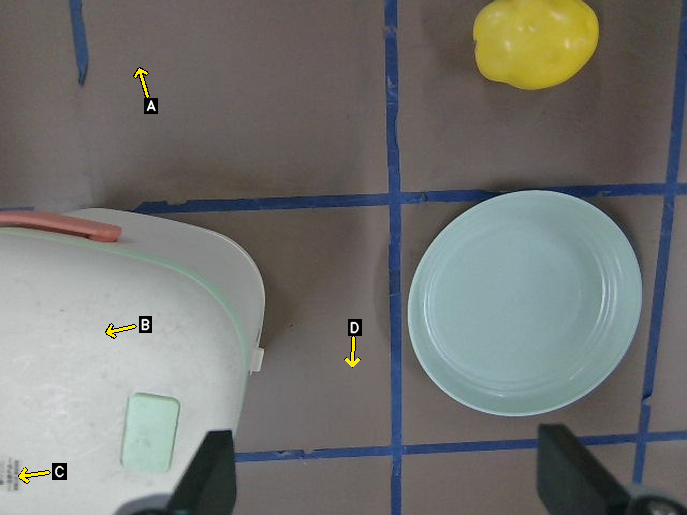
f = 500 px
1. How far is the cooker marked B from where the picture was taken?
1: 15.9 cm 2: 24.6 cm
2: 24.6 cm
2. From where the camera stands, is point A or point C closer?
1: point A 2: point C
2: point C
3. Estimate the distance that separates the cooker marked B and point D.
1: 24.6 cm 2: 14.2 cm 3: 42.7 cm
1: 24.6 cm
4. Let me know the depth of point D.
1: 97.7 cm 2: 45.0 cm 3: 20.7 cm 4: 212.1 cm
2: 45.0 cm
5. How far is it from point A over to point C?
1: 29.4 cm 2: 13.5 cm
1: 29.4 cm
